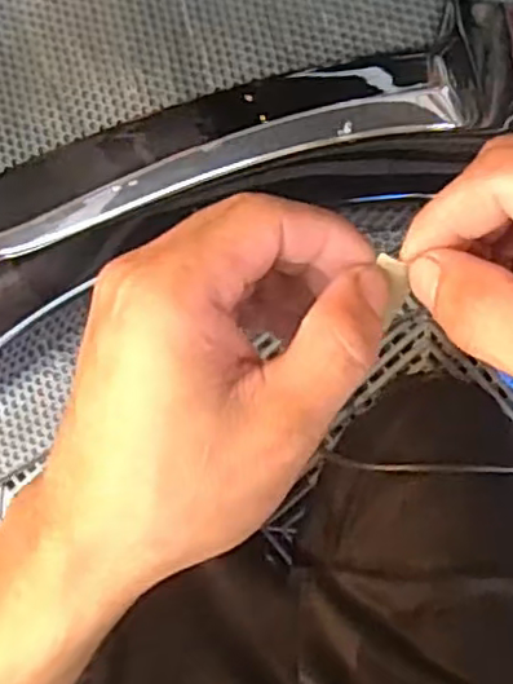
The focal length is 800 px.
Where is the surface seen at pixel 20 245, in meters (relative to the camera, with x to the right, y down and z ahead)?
(-0.209, -0.088, 0.709)

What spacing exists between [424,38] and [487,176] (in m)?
0.558

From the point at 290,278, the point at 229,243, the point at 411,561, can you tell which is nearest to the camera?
the point at 229,243

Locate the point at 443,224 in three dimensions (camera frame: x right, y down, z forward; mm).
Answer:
(56, -35, 234)

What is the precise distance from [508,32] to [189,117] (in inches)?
11.89

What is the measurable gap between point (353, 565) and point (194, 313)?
41.1cm

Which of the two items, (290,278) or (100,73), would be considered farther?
(100,73)

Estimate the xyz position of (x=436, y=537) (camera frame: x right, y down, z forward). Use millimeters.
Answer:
(124, 131, 569)

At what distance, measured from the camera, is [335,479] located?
2.189 ft

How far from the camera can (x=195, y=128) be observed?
2.315 feet

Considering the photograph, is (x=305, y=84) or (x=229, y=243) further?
(x=305, y=84)

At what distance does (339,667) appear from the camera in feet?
1.841

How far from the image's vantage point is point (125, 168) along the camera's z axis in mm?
732

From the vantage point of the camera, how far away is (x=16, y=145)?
2.551 feet

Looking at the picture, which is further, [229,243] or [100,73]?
[100,73]

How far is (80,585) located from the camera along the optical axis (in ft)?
0.770

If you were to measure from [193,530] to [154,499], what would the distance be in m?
0.014

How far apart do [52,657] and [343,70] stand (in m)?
0.610

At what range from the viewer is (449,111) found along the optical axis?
0.652m

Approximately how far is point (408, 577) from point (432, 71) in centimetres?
41.0

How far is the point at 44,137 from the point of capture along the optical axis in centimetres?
77.6

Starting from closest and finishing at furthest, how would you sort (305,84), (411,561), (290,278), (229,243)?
(229,243), (290,278), (411,561), (305,84)

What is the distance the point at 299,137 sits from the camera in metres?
0.665
